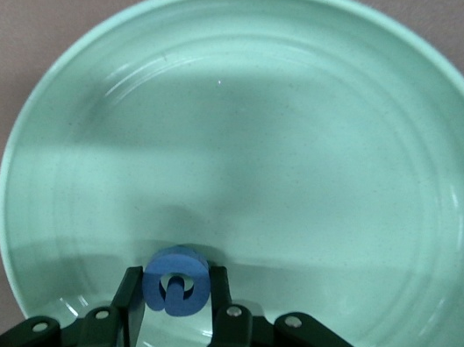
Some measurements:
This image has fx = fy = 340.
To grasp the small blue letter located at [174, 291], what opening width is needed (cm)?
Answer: 2.9 centimetres.
